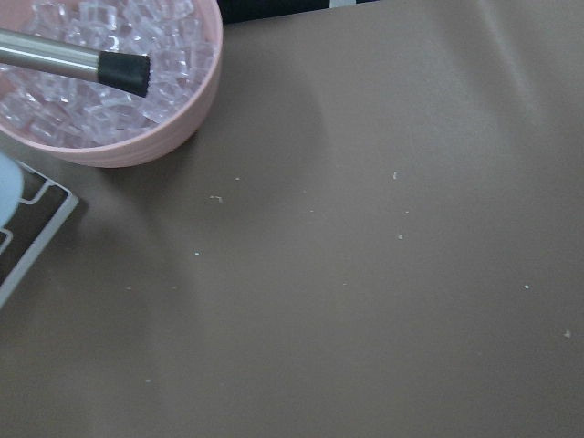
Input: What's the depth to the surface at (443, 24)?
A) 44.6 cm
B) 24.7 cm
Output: A
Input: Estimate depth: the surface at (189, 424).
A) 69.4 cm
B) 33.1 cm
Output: B
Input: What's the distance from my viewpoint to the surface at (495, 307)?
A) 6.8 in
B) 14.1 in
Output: B
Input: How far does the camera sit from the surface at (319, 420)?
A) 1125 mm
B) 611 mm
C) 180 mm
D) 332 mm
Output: D
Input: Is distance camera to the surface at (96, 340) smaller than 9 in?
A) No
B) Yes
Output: A
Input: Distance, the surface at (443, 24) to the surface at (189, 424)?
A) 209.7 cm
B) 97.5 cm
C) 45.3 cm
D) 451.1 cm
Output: C
